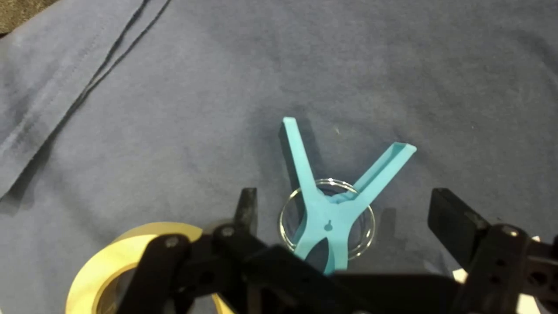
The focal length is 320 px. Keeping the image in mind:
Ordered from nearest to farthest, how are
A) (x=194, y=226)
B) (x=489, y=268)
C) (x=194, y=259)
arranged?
(x=489, y=268) < (x=194, y=259) < (x=194, y=226)

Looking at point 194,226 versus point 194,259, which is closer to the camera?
point 194,259

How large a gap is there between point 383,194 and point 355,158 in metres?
0.03

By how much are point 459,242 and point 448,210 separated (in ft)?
0.05

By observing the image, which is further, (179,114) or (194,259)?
(179,114)

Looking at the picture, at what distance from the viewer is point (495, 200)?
21.6 cm

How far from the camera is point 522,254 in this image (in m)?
0.10

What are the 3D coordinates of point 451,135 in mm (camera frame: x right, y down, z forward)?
(111, -14, 208)

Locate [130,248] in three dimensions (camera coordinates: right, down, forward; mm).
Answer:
(-91, 55, 195)

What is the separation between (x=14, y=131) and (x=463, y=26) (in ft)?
0.93

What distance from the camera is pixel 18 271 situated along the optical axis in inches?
8.72

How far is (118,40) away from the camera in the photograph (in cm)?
19.5

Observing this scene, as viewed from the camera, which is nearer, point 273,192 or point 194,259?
point 194,259

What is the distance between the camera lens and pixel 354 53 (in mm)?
199

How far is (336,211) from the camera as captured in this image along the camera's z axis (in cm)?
19.4

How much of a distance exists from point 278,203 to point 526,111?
17.1 cm

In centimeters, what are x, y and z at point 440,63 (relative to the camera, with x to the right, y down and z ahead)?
(10.1, -5.9, 20.1)

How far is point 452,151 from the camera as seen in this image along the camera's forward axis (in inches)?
8.26

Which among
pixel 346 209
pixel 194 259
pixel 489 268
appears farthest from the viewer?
pixel 346 209

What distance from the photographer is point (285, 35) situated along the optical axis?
0.20 m

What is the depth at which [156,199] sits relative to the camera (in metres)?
0.21

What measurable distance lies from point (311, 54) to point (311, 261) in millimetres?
137

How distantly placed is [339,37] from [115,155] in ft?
0.53
